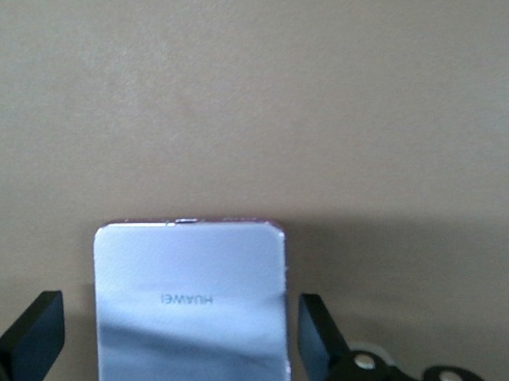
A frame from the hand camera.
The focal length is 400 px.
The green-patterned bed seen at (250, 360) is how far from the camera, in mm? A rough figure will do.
I can't answer that: there isn't a green-patterned bed in the photo.
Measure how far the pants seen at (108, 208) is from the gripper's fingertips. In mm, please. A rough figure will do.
I don't see the pants anywhere in the frame.
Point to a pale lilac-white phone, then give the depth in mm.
(188, 311), 149mm
